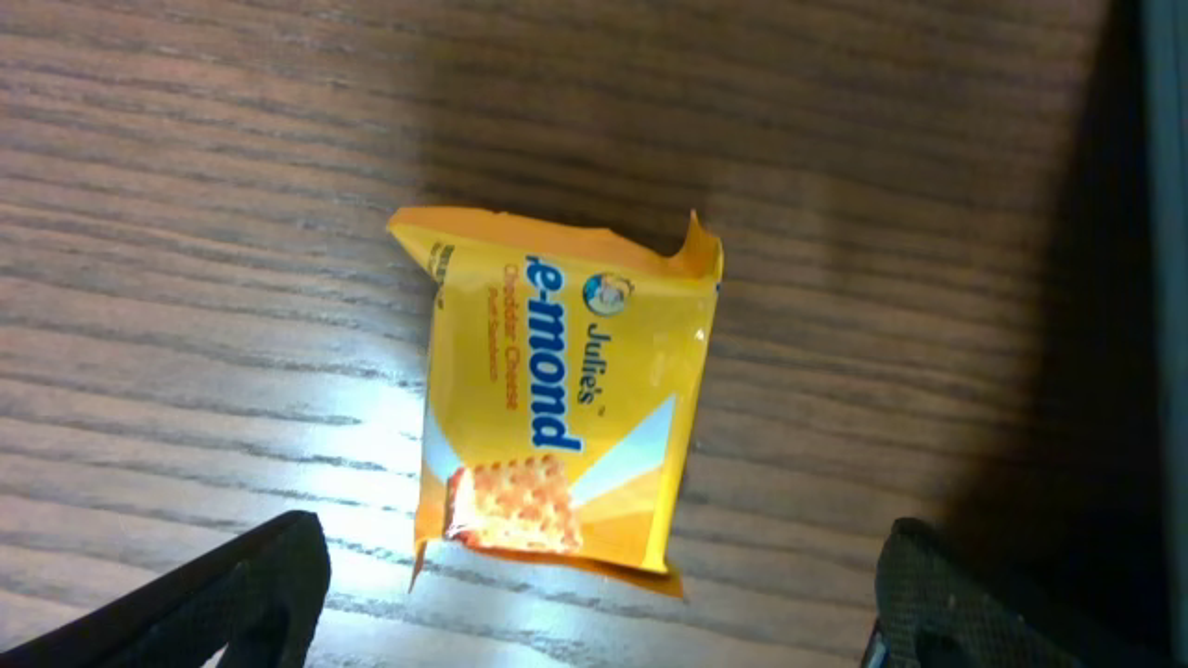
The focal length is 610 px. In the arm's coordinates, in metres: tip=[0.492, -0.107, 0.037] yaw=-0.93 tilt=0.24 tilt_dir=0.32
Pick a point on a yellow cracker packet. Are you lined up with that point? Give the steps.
Yellow cracker packet: pixel (557, 420)
Where the gripper would land: (586, 497)
Error right in the picture ~ -0.004 m
Error up in the picture ~ 0.016 m
Picture right, in the arm's axes = (cos(yaw), sin(yaw)) = (cos(-0.93), sin(-0.93)) = (0.598, -0.802)
Picture up, in the arm's axes = (-sin(yaw), cos(yaw)) = (0.802, 0.598)
Move = error right * picture right + error up * picture up = -0.004 * (0.598, -0.802) + 0.016 * (0.802, 0.598) = (0.010, 0.013) m
New position = tip + move = (0.492, -0.107) + (0.010, 0.013) = (0.502, -0.094) m
Length of the move = sqrt(0.010**2 + 0.013**2) = 0.016 m
Lined up (within 0.02 m)? 0.016 < 0.02, so yes
